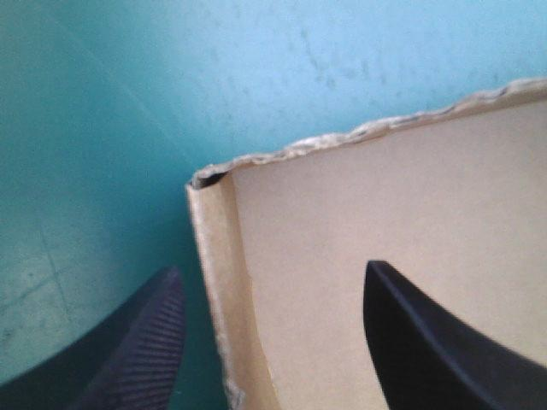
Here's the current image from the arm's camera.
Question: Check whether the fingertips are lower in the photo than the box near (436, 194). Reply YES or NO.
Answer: YES

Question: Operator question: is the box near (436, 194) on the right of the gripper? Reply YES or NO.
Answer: YES

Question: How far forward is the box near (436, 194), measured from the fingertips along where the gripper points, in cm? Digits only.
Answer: 11.7

